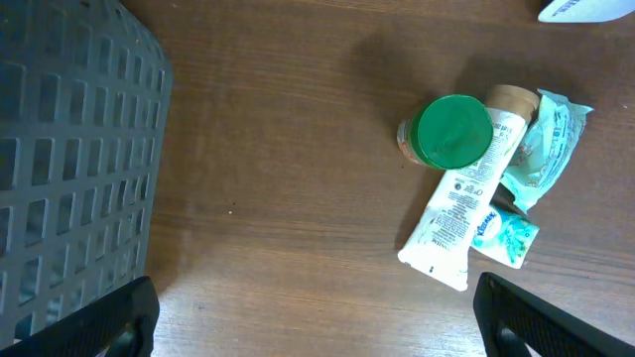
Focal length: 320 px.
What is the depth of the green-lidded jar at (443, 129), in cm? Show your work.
Physical size ≈ 6.1 cm
Edges: (429, 105), (465, 165)
Size in the image = √((465 - 429)² + (165 - 105)²) = 70 px
Distance from the camera = focal length · physical size / size in the image = 320 · 6.1 / 70 = 27.9 cm
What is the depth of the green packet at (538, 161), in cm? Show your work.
Physical size ≈ 11.7 cm
Edges: (518, 207), (566, 98)
Size in the image = √((566 - 518)² + (207 - 98)²) = 119 px
Distance from the camera = focal length · physical size / size in the image = 320 · 11.7 / 119 = 31.5 cm
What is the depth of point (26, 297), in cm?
18.7
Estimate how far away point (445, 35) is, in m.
0.349
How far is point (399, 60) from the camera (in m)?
0.353
